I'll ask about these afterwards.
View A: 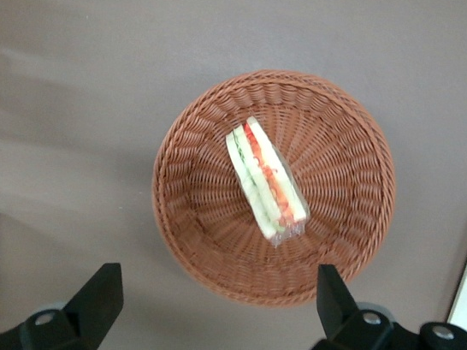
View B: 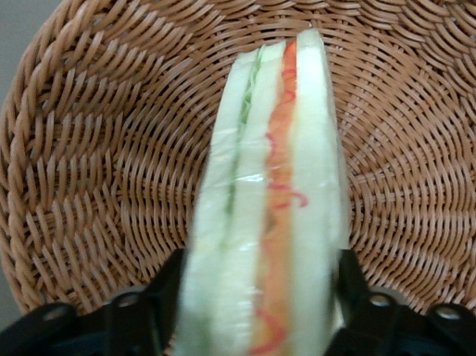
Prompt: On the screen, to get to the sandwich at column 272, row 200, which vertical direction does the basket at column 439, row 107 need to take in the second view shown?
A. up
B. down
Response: B

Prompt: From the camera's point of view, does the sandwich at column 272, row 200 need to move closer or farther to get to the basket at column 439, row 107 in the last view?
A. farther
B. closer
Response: A

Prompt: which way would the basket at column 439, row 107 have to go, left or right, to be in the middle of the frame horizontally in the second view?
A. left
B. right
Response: A

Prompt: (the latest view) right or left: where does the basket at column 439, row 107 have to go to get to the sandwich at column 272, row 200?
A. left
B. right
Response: A

